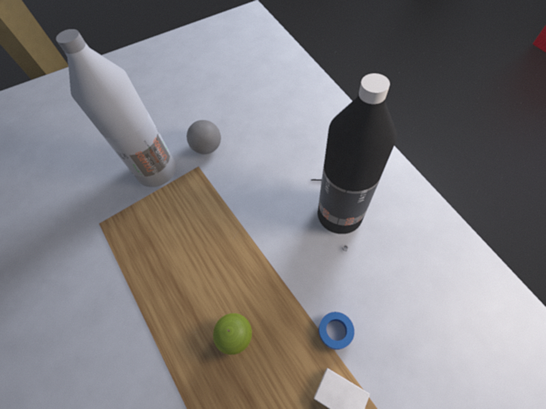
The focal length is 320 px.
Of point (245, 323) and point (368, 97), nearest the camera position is point (368, 97).
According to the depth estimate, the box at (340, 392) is 453 millimetres from the camera.
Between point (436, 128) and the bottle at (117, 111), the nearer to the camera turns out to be the bottle at (117, 111).
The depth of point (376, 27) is 2140 millimetres.
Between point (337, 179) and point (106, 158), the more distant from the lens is point (106, 158).
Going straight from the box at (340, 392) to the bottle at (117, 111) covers 537 millimetres.
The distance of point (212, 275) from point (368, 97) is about 394 millimetres.
